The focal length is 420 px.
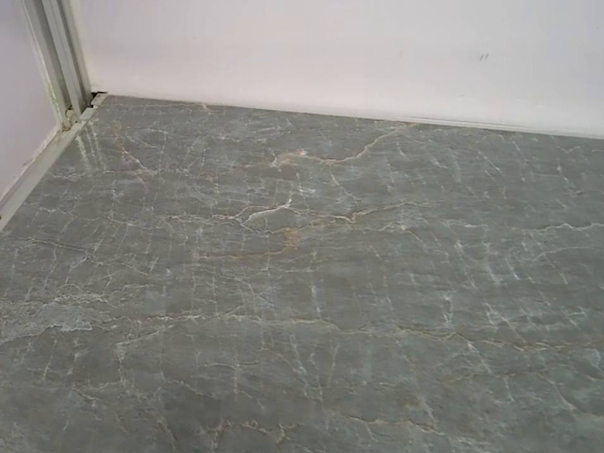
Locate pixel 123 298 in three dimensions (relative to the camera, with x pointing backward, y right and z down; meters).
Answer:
(-0.259, -0.117, 0.044)

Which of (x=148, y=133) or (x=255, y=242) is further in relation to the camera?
(x=148, y=133)

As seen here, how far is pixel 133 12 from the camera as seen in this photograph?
435 millimetres

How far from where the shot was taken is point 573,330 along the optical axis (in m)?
0.286

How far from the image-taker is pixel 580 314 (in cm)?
29.6

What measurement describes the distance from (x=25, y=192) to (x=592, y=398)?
393mm

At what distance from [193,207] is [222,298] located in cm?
8.7

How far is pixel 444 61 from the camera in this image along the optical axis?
1.496 ft

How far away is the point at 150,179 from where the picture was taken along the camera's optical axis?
34.2 centimetres

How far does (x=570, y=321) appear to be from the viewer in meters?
0.291

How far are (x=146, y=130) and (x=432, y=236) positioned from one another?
25.9 cm

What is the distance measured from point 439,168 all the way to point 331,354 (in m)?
0.190

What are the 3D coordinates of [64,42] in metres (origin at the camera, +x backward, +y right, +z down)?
(-0.422, -0.251, -0.186)

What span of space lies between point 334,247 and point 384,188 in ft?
0.241

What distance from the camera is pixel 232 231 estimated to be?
0.311 m

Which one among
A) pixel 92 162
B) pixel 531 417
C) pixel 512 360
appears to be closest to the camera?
pixel 531 417

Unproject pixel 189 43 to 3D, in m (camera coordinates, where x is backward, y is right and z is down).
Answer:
(-0.454, -0.121, -0.181)

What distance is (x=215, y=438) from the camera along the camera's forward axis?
0.208 meters

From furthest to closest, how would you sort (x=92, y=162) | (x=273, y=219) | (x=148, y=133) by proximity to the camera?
(x=148, y=133) > (x=92, y=162) > (x=273, y=219)

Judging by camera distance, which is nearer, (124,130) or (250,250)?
(250,250)

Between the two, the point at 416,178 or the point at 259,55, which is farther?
the point at 259,55

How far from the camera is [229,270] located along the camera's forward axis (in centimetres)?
28.6
